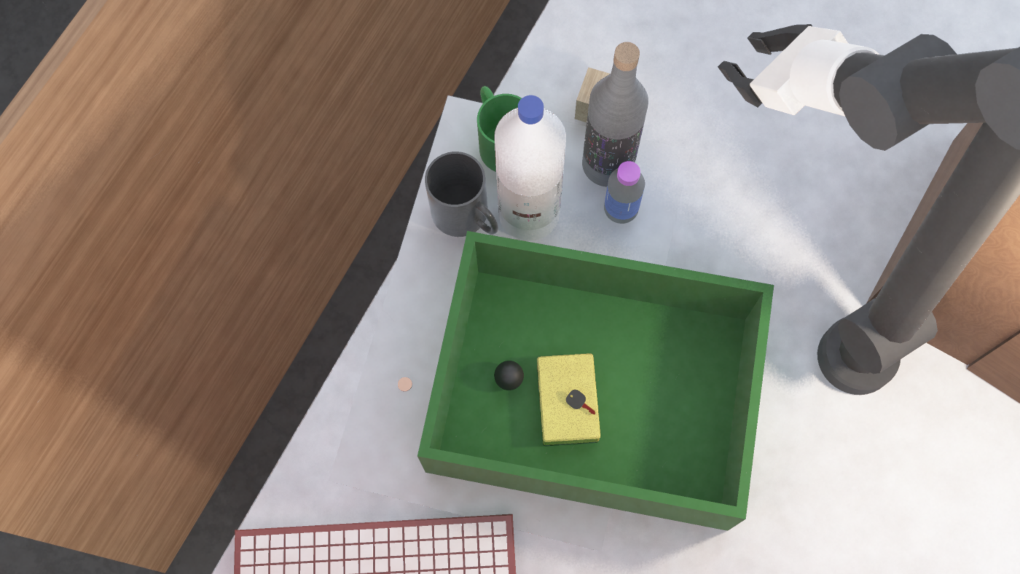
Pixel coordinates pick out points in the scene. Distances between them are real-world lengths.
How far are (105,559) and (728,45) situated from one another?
61.71 inches

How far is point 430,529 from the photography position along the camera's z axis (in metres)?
1.390

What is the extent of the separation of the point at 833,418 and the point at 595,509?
34.3 centimetres

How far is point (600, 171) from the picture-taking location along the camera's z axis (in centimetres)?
152.1

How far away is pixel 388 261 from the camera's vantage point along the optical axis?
7.860 feet

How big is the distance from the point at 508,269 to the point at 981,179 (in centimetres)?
67.3

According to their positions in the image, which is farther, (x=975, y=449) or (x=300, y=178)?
(x=300, y=178)

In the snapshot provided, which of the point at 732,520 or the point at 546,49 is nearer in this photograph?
the point at 732,520

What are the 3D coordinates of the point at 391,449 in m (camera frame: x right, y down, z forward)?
(-0.157, 0.215, 1.442)

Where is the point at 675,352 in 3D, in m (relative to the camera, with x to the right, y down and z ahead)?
(0.226, 0.089, 1.479)

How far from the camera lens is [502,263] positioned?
146.7cm

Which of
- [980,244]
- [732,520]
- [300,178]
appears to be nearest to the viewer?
[980,244]

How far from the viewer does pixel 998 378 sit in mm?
1433

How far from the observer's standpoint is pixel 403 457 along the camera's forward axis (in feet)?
4.718

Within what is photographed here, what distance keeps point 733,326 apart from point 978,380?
1.099 ft

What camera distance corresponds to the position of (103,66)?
1234 mm

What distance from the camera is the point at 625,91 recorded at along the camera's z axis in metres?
1.347

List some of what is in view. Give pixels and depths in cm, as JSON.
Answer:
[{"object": "mug", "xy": [457, 188], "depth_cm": 156.1}, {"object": "bottle", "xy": [615, 117], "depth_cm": 137.8}]
